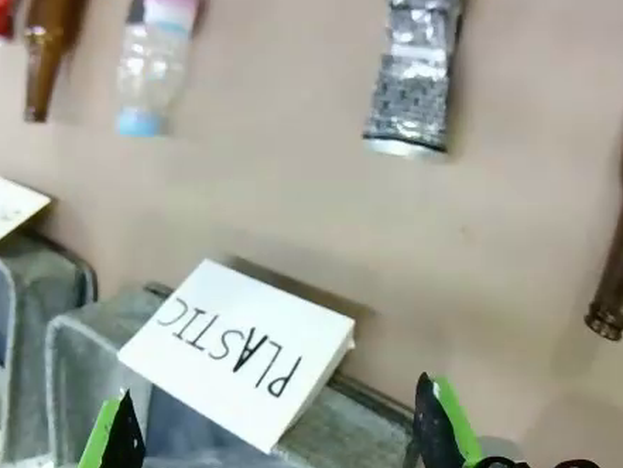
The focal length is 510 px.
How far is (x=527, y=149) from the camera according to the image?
0.954 feet

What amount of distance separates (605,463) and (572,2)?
28.8 centimetres

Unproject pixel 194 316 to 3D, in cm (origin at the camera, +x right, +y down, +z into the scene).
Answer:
(-7.8, 5.4, 33.5)

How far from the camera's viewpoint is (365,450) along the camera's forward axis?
0.291 m

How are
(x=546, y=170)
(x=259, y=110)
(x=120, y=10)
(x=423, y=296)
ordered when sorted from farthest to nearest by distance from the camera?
(x=120, y=10) > (x=259, y=110) > (x=423, y=296) > (x=546, y=170)

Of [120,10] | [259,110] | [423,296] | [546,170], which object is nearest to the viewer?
[546,170]

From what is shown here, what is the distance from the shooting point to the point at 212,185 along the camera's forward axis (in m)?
0.399

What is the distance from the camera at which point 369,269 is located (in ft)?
1.134

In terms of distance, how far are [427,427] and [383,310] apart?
21.6 centimetres

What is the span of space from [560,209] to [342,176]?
144 mm

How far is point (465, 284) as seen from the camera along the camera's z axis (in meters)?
0.317

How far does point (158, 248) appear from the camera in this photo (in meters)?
0.431

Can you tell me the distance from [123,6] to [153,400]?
37.0 cm

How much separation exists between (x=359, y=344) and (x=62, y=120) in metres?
0.368

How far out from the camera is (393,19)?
27.3 centimetres

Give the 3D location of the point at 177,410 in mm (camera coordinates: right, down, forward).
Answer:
(-118, 156, 428)

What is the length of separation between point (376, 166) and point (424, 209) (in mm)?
43

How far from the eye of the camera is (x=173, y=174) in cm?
41.6

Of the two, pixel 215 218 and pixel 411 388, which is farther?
pixel 215 218

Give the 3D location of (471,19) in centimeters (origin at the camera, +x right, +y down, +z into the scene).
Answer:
(10.2, -13.5, 29.6)

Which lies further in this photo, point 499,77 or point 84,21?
point 84,21

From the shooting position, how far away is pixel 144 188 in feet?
1.418

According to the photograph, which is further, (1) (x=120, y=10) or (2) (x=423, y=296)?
(1) (x=120, y=10)
